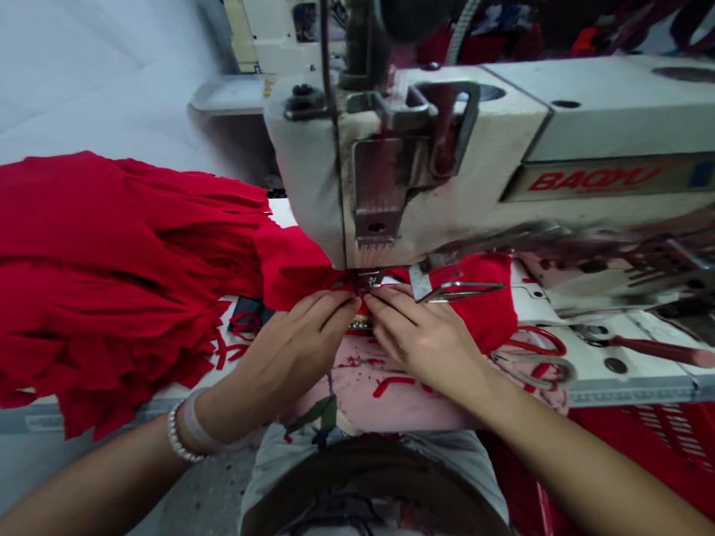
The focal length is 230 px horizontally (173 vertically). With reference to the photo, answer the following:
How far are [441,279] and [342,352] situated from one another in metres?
0.176

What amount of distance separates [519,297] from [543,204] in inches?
7.97

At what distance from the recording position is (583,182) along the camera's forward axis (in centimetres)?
9.3

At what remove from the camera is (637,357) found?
32.8cm

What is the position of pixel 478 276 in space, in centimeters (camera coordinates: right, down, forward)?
(13.2, 1.2, 26.2)

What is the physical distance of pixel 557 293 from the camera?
266mm

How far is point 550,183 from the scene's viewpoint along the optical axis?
93mm

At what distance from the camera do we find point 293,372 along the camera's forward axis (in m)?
0.167

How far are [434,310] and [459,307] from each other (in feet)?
0.160

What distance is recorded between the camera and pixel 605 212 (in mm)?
112

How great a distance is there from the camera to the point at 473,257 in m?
0.279

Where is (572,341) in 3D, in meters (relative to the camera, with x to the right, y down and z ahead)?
(0.297, 0.136, 0.337)

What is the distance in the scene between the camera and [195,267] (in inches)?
12.42

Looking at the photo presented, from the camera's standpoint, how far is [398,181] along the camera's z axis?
86 mm

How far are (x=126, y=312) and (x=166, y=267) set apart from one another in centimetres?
8.9

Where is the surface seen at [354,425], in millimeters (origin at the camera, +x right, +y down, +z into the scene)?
(-4, 238, 261)

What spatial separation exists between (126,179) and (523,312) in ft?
1.628
